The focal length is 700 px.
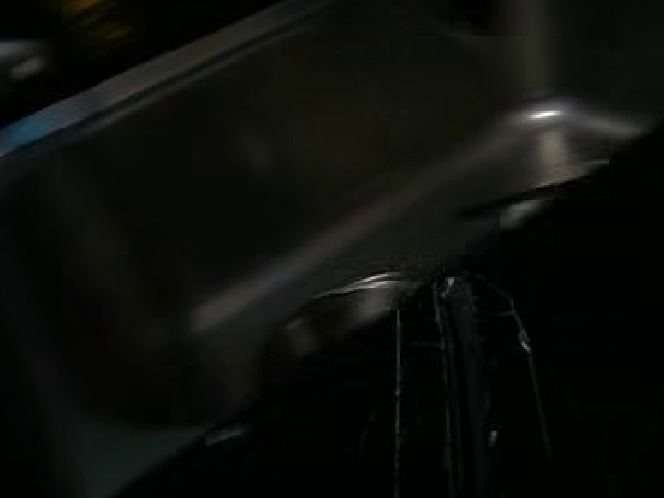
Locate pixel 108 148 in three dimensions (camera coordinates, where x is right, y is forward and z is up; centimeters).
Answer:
(-15.0, 48.3, 7.0)

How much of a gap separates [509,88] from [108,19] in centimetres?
34.7

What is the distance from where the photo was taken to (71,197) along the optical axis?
18.36 inches

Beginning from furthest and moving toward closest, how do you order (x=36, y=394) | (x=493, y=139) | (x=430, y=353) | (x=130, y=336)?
1. (x=493, y=139)
2. (x=130, y=336)
3. (x=36, y=394)
4. (x=430, y=353)

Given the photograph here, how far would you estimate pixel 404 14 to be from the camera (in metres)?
0.56

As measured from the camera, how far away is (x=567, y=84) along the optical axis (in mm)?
612

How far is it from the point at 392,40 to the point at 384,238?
16.5cm

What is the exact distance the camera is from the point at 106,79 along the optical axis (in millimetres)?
491

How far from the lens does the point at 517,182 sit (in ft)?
1.98

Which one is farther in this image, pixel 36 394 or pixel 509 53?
pixel 509 53

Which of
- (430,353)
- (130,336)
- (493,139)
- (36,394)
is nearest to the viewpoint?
(430,353)

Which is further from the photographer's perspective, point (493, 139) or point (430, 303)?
point (493, 139)

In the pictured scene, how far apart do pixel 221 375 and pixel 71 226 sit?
5.57 inches

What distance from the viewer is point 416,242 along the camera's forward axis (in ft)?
1.87

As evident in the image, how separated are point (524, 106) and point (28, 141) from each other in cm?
41.8

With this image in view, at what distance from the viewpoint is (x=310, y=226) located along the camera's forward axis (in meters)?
0.58

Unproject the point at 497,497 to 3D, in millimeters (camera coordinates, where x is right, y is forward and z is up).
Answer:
(15, 63, -22)

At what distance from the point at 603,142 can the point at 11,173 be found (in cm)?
46.5

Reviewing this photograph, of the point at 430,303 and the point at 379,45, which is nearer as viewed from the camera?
the point at 430,303

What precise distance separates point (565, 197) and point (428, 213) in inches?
17.57

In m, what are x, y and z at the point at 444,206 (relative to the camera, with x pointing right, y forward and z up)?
(0.099, 0.601, 0.039)

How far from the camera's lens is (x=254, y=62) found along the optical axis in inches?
20.49

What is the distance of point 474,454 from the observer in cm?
6.6
